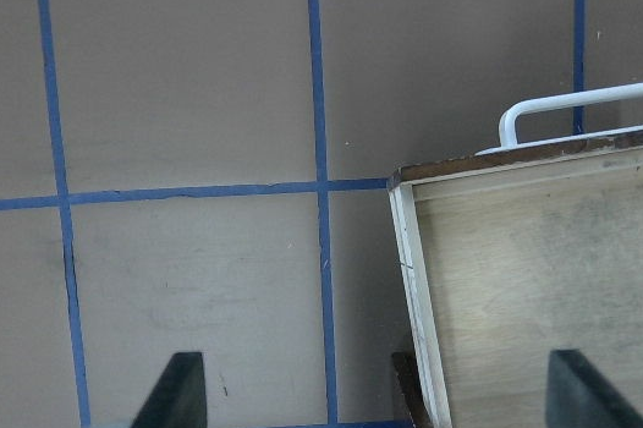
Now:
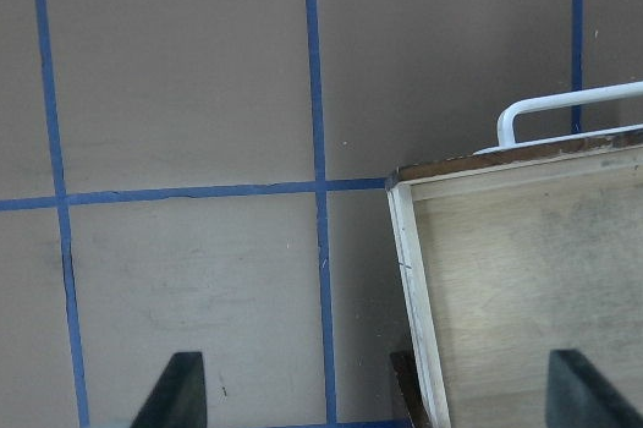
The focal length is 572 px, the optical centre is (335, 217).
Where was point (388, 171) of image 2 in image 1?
[389, 172]
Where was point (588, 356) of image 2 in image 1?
[589, 357]
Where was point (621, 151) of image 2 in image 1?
[623, 151]
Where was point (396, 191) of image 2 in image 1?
[398, 191]
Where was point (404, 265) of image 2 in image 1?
[405, 266]
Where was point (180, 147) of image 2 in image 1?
[182, 147]
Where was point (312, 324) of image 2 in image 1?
[313, 324]
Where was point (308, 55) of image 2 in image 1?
[310, 56]
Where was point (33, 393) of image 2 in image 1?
[34, 392]
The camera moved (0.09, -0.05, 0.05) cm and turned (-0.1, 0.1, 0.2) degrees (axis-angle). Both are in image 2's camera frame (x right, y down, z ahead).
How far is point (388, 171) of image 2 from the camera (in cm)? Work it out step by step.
Match in image 1: (389, 172)
Lens distortion: small
Without the rotation = (389, 172) rotated by (0.1, -0.1, -0.2) degrees = (388, 171)
Shift in x = 388 - 388 = 0 px, too small to triangulate
Depth by eye: about 53.2 cm
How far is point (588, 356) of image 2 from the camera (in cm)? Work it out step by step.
Match in image 1: (589, 357)
Lens distortion: small
Without the rotation = (589, 357) rotated by (0.1, -0.1, -0.2) degrees = (588, 355)
Shift in y = 355 - 356 = -1 px, too small to triangulate
Depth by eye: about 42.6 cm
